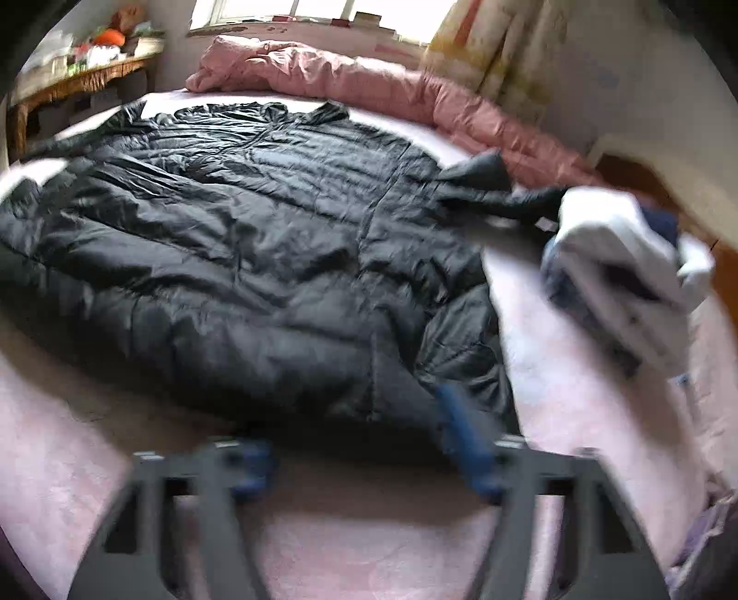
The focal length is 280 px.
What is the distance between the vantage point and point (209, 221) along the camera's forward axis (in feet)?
0.545

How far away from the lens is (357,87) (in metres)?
0.753

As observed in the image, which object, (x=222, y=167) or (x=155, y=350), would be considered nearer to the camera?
(x=155, y=350)

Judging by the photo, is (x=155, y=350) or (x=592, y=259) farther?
(x=592, y=259)

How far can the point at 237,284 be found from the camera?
0.140 m

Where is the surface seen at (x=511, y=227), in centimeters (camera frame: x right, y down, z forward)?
(22.5, -13.4, 39.2)

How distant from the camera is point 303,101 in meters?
0.702

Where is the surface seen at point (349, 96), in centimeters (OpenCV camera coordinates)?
(-6.3, -74.3, 77.4)

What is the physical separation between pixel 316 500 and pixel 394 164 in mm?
398

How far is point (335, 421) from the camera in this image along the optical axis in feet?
0.365

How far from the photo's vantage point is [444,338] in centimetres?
16.0

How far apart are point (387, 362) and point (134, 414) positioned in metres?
0.130

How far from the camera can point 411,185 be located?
33.4 cm

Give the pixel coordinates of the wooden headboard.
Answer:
(646,171)

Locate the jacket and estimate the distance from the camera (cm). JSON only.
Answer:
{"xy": [254, 254], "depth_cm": 16.2}

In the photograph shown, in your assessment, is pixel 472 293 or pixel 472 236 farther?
pixel 472 236

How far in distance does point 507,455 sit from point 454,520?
0.081 m

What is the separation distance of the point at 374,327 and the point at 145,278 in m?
0.122

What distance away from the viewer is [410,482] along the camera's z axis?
0.407 ft
